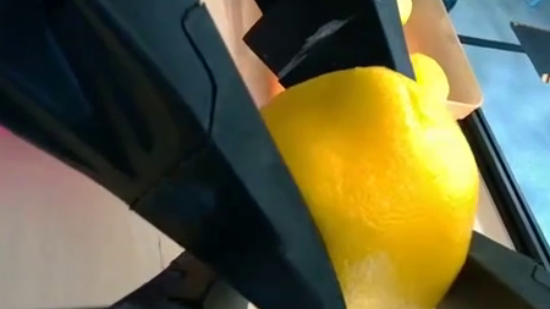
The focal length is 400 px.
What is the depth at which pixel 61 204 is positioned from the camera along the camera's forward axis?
0.826ft

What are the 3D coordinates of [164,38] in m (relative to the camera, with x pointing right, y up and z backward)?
(-0.014, 0.015, -0.053)

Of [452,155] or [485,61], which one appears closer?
[452,155]

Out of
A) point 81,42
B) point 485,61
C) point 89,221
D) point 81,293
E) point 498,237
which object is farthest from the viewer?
point 485,61

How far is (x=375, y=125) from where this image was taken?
0.071 meters

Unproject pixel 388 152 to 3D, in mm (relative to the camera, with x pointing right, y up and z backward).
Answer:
(20, 0, -69)

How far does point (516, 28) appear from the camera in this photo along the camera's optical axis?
7.975ft

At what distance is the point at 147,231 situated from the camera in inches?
10.25

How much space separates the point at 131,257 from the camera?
24.9 centimetres

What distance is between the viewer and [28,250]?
233 mm

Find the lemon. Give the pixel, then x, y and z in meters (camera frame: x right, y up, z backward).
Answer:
(445, 225), at (0.031, -0.013, -0.070)

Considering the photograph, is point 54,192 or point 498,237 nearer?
point 54,192

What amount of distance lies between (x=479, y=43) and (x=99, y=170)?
2.529 meters

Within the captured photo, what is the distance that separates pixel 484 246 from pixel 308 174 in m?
0.043

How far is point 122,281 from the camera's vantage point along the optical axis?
240 mm

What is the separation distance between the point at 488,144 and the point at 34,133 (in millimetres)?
421

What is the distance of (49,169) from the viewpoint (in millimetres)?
260

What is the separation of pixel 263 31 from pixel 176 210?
0.264ft
